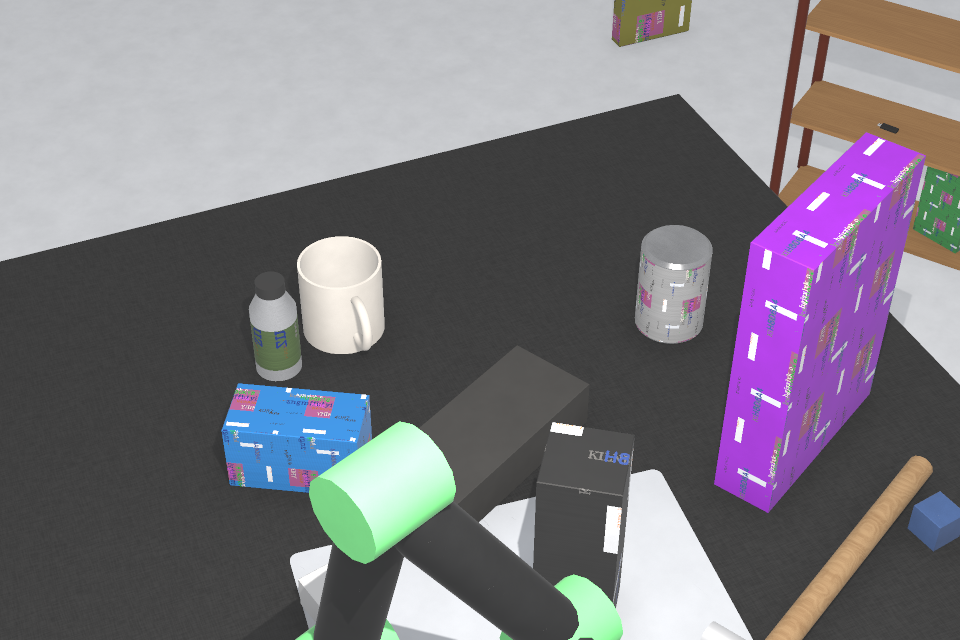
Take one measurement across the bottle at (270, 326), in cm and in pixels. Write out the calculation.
Physical span ≈ 4.7 cm
Opposite edges: (251, 329), (297, 323)
Span in pixels = √((297 − 251)² + (329 − 323)²) = 46 px
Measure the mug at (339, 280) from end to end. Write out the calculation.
Physical span ≈ 12.5 cm
Opposite edges: (337, 237), (344, 353)
Span in pixels = √((344 − 337)² + (353 − 237)²) = 116 px
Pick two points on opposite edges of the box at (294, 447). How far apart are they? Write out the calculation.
Physical span ≈ 9.8 cm
Opposite edges: (291, 490), (300, 389)
Span in pixels = √((300 − 291)² + (490 − 389)²) = 101 px
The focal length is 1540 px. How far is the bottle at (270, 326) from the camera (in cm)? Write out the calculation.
Distance = focal length × physical span ÷ span in pixels = 1540 × 4.7 ÷ 46 = 157.3 cm
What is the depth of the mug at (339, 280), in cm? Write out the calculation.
Distance = focal length × physical span ÷ span in pixels = 1540 × 12.5 ÷ 116 = 165.9 cm
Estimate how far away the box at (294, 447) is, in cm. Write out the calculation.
Distance = focal length × physical span ÷ span in pixels = 1540 × 9.8 ÷ 101 = 149.4 cm
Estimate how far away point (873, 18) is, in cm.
270.9
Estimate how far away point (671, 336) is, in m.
1.64
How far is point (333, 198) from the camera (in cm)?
184.3
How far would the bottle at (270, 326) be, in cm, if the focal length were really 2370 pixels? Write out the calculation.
Distance = focal length × physical span ÷ span in pixels = 2370 × 4.7 ÷ 46 = 242.2 cm
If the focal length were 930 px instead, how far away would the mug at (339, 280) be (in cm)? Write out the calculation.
Distance = focal length × physical span ÷ span in pixels = 930 × 12.5 ÷ 116 = 100.2 cm
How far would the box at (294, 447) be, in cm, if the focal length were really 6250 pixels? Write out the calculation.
Distance = focal length × physical span ÷ span in pixels = 6250 × 9.8 ÷ 101 = 606.4 cm
